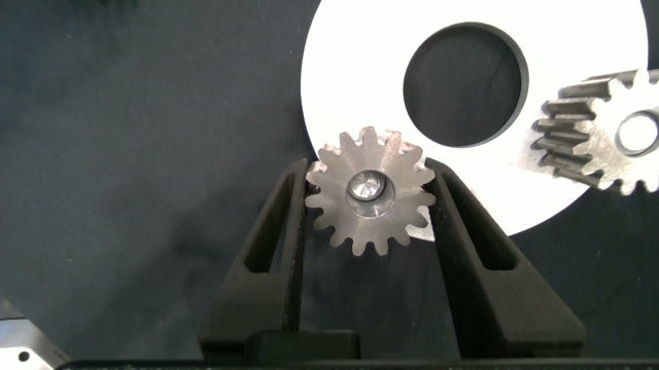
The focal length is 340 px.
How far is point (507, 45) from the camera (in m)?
0.139
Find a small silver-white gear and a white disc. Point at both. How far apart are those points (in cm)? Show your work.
Small silver-white gear: at (369, 174), depth: about 11.2 cm
White disc: at (575, 39), depth: about 13.0 cm
Offset in the image plane: about 9.9 cm
Depth offset = 13.0 - 11.2 = 1.8 cm
Straight-line distance = sqrt(offset in the image plane^2 + depth offset^2) = sqrt(9.9^2 + 1.8^2) = 10.1 cm
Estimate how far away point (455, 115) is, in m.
0.147
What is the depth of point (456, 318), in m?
0.089
